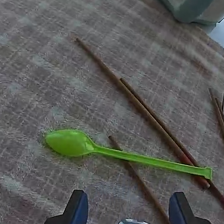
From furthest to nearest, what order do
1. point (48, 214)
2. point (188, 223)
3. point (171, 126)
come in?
point (171, 126)
point (48, 214)
point (188, 223)

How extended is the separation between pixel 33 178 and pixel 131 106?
0.410ft

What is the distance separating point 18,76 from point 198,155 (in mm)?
211

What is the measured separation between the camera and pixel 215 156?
0.27 metres

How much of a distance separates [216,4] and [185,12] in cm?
6.6

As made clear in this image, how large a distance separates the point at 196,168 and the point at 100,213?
0.11 metres

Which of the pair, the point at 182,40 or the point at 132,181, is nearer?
the point at 132,181

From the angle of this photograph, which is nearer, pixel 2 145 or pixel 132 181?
pixel 2 145

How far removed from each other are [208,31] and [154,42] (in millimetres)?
150

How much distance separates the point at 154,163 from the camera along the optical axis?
230 mm

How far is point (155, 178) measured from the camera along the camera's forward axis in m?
0.23

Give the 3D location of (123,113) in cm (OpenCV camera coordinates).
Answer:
(1.2, 0.2, 24.9)

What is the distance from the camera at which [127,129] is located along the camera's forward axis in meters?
0.24

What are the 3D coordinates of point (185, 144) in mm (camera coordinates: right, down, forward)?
(81, 35, 260)

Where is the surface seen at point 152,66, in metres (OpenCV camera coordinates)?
(0.049, -0.057, 0.294)

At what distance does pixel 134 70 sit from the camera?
0.28m

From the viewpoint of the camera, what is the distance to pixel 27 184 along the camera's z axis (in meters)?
0.18

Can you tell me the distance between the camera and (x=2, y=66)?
22.4 cm

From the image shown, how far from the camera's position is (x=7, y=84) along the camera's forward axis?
218mm

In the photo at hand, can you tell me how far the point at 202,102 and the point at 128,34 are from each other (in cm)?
13.0

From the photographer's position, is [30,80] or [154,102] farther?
[154,102]

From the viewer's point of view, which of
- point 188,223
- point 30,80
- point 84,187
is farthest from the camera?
point 30,80

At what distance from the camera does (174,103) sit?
0.28m
